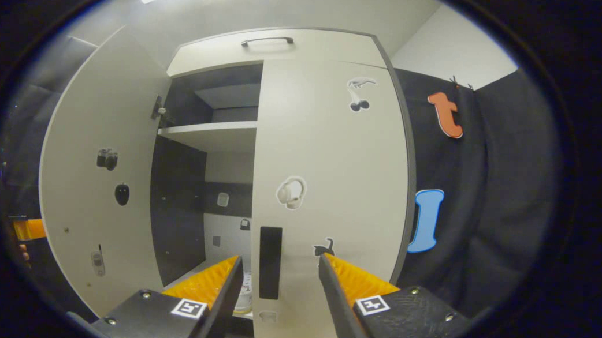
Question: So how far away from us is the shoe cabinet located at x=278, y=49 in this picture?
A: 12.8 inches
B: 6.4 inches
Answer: A

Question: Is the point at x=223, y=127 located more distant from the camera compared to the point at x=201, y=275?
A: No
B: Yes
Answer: B

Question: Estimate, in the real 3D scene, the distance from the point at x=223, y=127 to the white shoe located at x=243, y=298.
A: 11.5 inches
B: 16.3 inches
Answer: B

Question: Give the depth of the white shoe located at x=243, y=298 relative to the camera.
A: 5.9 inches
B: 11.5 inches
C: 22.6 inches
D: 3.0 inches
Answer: B

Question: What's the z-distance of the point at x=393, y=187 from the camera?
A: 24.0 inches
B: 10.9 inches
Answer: B

